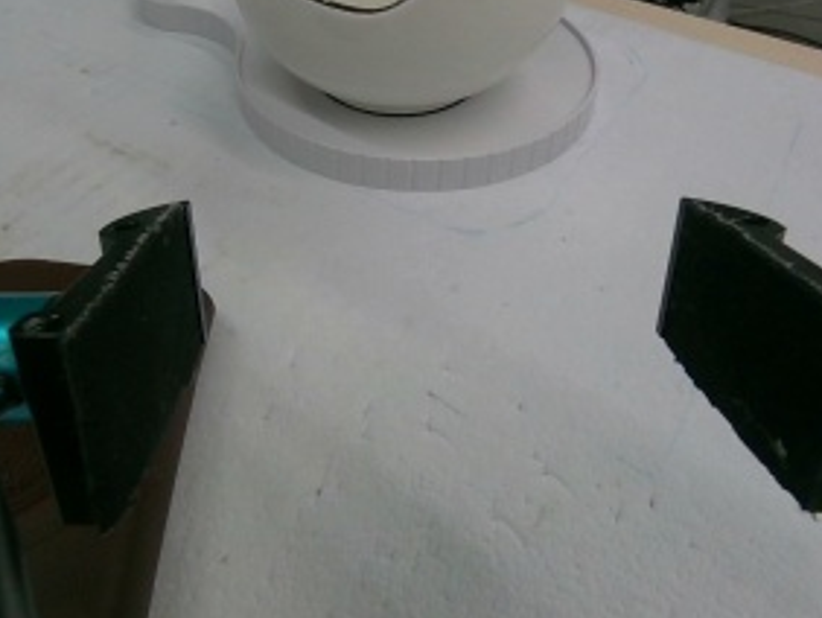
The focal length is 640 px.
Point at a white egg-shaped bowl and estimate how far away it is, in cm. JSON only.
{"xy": [400, 10], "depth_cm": 20.0}
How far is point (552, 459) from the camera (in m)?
0.173
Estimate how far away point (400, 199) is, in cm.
24.6
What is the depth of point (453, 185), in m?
0.248
